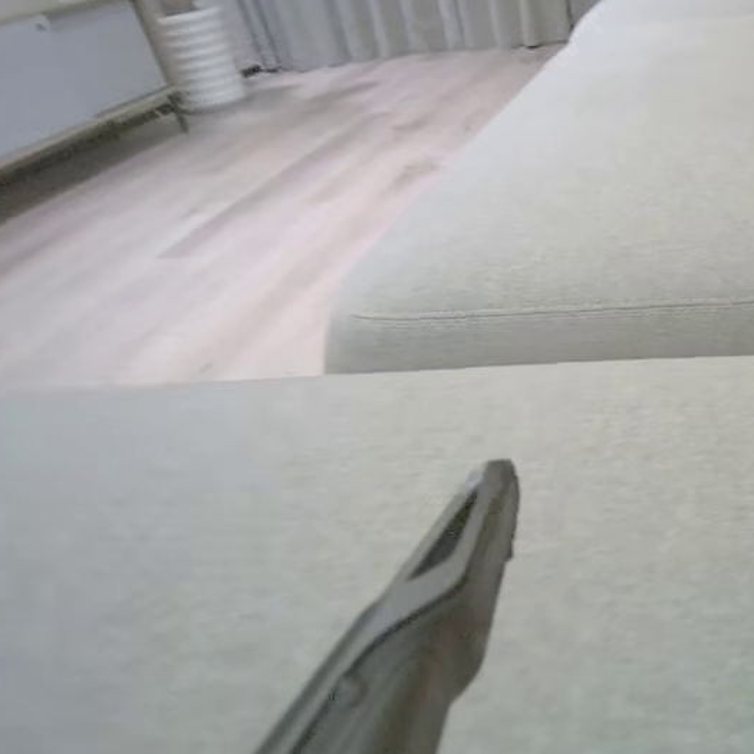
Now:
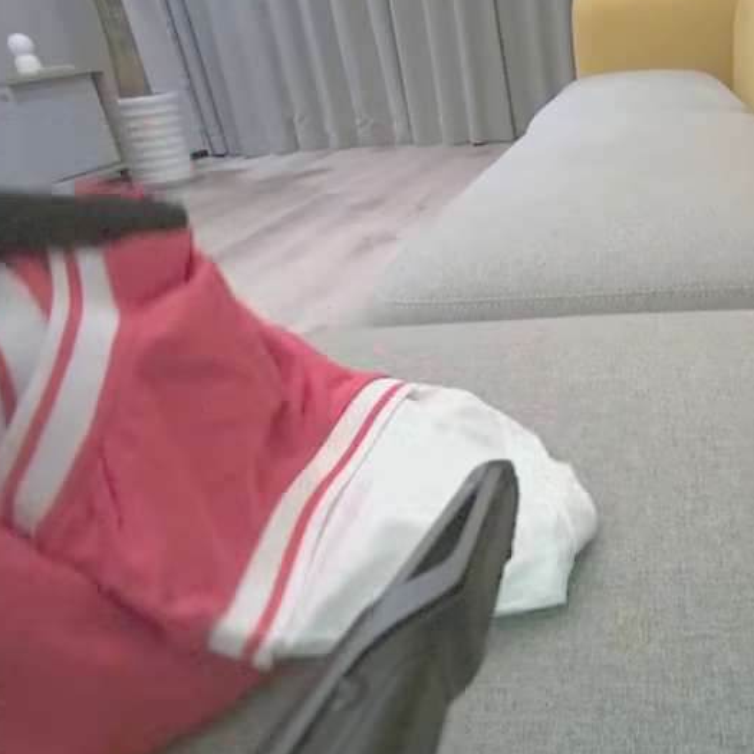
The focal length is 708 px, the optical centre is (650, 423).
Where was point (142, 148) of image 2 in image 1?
[189, 69]
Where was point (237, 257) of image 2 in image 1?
[276, 193]
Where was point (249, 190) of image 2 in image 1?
[296, 111]
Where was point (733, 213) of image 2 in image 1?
out of view
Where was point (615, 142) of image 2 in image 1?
[654, 68]
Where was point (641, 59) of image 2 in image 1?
out of view
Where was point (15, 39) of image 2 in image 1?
out of view
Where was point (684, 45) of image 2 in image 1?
out of view
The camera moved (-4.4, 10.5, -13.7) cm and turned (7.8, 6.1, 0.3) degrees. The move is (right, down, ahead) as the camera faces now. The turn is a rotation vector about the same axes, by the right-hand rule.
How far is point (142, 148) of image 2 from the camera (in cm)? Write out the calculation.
In image 1: (189, 69)
Lens distortion: too large to triangulate
Depth by eye: about 280.1 cm
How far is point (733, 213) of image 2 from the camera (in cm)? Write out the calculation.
In image 1: out of view, so can't triangulate
Depth by eye: about 75.6 cm
